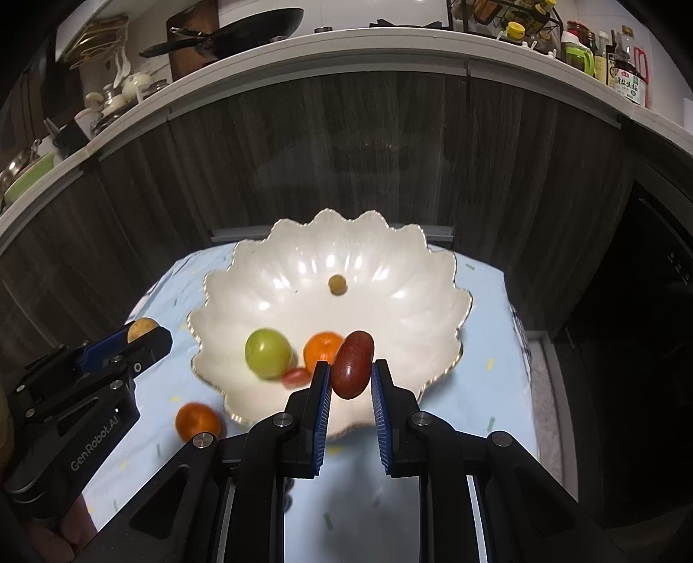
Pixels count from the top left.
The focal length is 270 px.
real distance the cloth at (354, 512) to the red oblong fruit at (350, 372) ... 157 mm
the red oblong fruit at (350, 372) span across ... 16 mm
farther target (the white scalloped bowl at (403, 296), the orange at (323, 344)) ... The white scalloped bowl
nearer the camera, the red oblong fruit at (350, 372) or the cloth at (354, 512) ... The red oblong fruit
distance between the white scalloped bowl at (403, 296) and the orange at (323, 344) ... 122 mm
